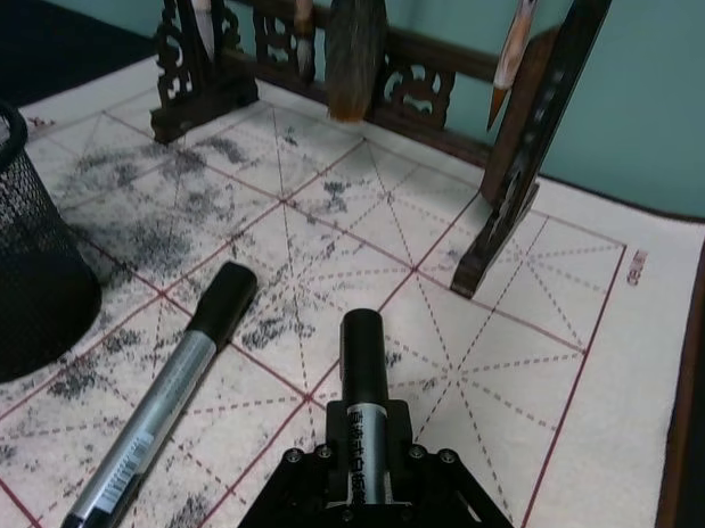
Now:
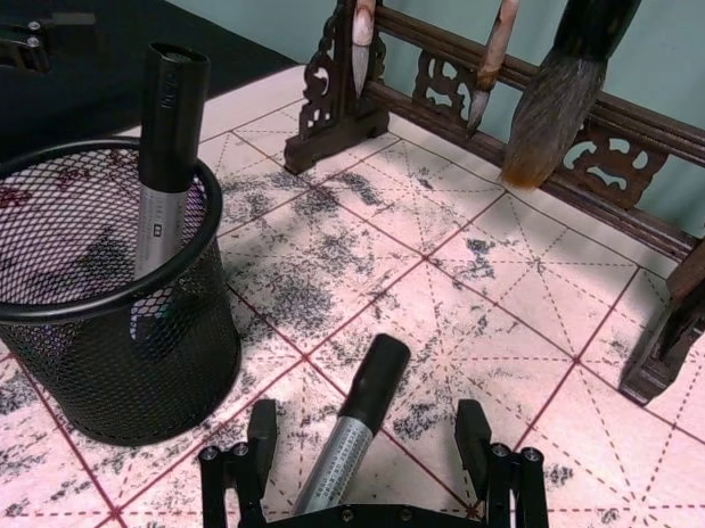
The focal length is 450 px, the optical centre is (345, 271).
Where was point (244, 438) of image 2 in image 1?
[99, 366]
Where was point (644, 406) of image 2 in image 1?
[470, 298]
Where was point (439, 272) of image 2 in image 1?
[295, 211]
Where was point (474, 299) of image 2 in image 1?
[325, 230]
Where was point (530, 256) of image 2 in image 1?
[382, 191]
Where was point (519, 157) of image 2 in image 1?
[335, 91]
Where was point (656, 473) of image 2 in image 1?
[472, 347]
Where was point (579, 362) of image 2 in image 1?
[416, 270]
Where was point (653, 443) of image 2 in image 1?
[473, 325]
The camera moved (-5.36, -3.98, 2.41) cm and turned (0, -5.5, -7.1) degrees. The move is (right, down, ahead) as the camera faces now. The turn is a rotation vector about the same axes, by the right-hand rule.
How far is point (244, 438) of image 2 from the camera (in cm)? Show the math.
In image 1: (99, 366)
Lens distortion: small
Without the rotation = (99, 366) rotated by (0, 5.5, 7.1) degrees = (143, 334)
Shift in y = 334 − 438 = -104 px
Pixels from centre = 334 − 271 = 63 px
Depth = (focal length × move down − pixels from centre × move ahead) ÷ shift = (450 × (-3.98) − 63 × 2.41) ÷ (-104) = (-1791 − 151.83) ÷ (-104) = -1942.83 ÷ (-104) = 18.7 cm
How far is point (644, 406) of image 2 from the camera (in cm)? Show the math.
In image 1: (470, 298)
Lens distortion: small
Without the rotation = (470, 298) rotated by (0, 5.5, 7.1) degrees = (513, 317)
Shift in x = 513 − 644 = -131 px
Pixels from centre = 513 − 345 = 168 px
Depth = (focal length × move right − pixels from centre × move ahead) ÷ shift = (450 × (-5.36) − 168 × 2.41) ÷ (-131) = (-2412 − 404.88) ÷ (-131) = -2816.88 ÷ (-131) = 21.5 cm
